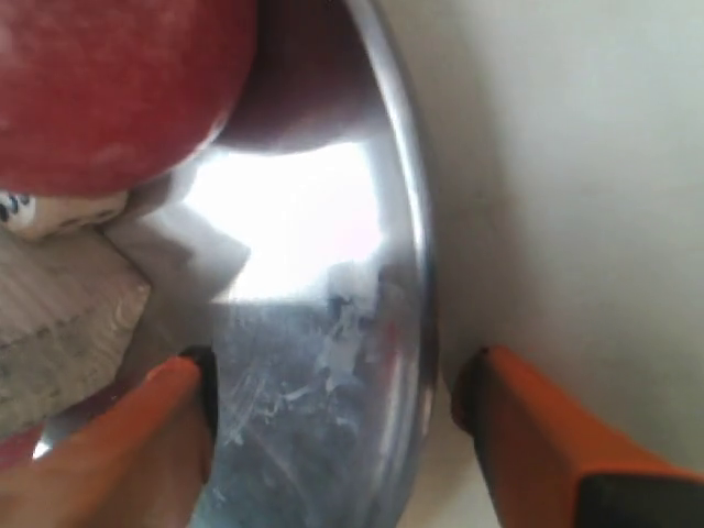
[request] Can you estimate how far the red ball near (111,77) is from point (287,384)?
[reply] Approximately 9.6 centimetres.
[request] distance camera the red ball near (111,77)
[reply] Approximately 9.3 centimetres.
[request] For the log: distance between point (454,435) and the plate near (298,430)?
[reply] Approximately 4.5 centimetres.
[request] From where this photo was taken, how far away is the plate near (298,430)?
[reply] Approximately 15.7 centimetres.
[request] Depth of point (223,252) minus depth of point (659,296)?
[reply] Approximately 4.8 centimetres.
